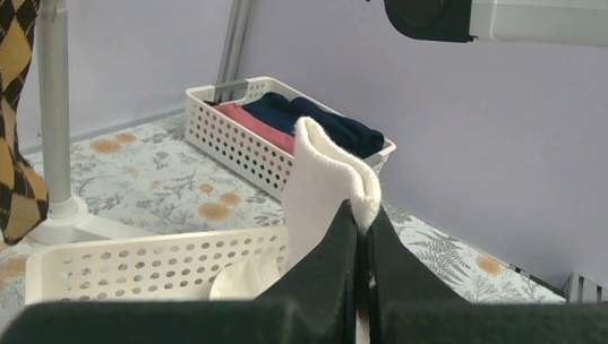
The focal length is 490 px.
Depth estimate for pixel (168, 214), please. Give it in cm.
=> 65.2
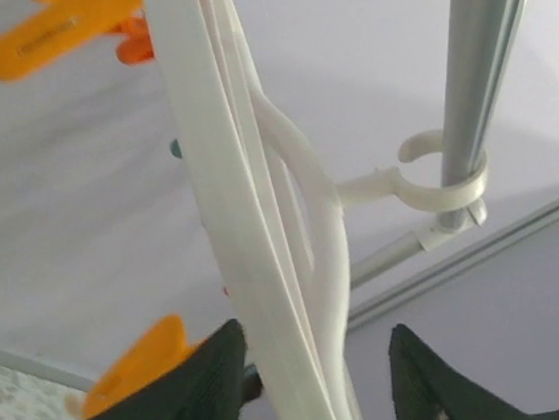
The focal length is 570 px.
Depth estimate for pixel (242, 11), please. Give it in cm.
=> 50.4
